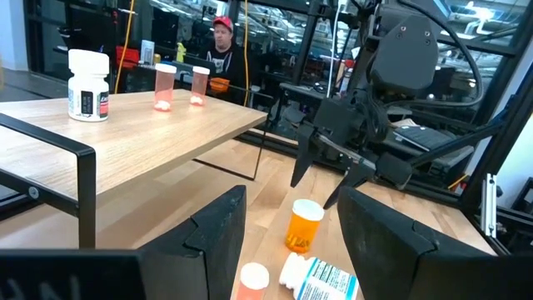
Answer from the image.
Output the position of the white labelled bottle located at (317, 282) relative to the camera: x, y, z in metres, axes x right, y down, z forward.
(0.053, 0.141, 0.292)
